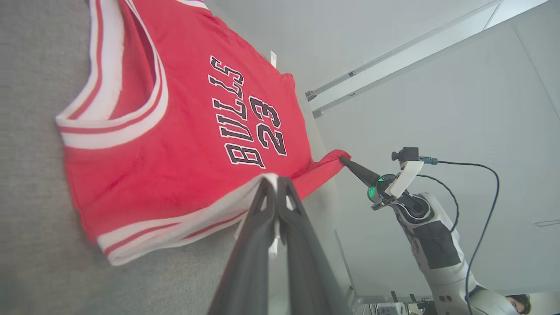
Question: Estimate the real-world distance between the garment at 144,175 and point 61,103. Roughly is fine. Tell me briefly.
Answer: From the garment at 144,175 to point 61,103 it is 70 mm.

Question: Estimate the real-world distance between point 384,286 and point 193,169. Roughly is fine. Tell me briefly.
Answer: From point 384,286 to point 193,169 it is 1405 mm.

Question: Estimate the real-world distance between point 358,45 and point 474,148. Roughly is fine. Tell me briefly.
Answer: From point 358,45 to point 474,148 it is 768 mm.

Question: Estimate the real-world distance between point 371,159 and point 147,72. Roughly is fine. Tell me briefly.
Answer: From point 371,159 to point 147,72 it is 1251 mm.

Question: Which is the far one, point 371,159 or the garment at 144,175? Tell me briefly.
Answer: Of point 371,159 and the garment at 144,175, the more remote from the camera is point 371,159.

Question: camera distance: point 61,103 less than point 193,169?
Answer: yes

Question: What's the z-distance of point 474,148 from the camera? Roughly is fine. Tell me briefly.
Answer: The z-distance from the camera to point 474,148 is 1030 mm.

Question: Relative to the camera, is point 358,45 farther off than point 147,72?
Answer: yes

